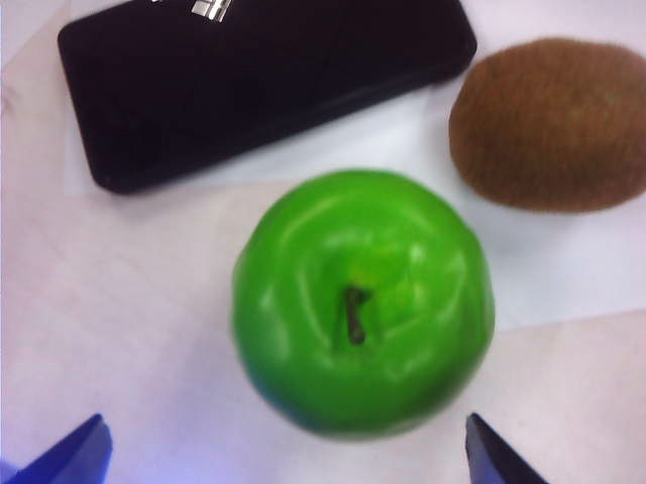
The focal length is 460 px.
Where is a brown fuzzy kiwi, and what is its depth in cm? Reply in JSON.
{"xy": [548, 121], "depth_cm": 14.0}
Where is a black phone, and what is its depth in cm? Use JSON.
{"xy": [178, 90], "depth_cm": 19.6}
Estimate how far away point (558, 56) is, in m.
0.14
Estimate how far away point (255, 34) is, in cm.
19.8
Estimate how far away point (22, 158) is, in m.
0.21
